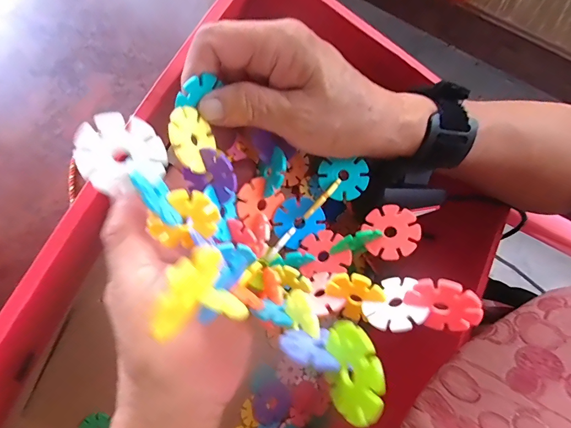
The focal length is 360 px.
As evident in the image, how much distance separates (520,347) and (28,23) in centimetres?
67.1

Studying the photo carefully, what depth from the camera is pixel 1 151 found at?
1.489ft

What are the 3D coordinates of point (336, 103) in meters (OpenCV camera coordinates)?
(0.026, -0.056, 0.191)

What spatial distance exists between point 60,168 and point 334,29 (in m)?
0.355

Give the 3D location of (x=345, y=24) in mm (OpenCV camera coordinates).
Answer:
(43, -137, 274)

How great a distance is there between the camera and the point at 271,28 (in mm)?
181

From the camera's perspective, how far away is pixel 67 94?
1.525 feet

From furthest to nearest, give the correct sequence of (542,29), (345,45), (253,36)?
1. (542,29)
2. (345,45)
3. (253,36)

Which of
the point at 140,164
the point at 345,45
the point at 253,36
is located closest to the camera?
the point at 140,164

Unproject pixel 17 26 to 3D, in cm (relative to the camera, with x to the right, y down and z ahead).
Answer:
(-37.1, -25.8, 51.3)

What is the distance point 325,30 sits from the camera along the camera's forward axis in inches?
10.99

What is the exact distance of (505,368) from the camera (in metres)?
0.211

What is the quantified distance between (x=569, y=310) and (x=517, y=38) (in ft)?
2.345

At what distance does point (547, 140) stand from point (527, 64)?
63.4 centimetres

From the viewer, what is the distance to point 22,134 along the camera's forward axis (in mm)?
458

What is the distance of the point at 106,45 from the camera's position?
49.1 cm

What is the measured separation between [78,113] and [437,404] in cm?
49.0

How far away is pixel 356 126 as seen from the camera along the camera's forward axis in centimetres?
19.9

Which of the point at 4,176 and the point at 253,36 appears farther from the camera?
the point at 4,176

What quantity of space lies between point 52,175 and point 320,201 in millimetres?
376

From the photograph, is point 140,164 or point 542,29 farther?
point 542,29

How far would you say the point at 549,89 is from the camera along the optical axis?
0.773 metres
